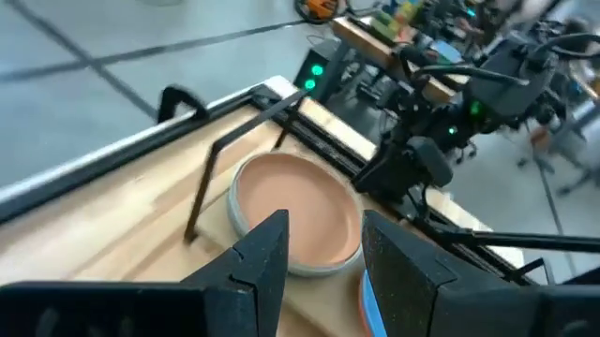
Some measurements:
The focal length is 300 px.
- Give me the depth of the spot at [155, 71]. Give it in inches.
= 80.8
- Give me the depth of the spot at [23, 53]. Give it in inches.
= 65.2
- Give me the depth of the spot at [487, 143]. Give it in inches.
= 151.0
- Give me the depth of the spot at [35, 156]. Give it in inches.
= 50.8
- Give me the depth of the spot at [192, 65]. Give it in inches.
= 90.1
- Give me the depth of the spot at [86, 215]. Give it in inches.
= 14.8
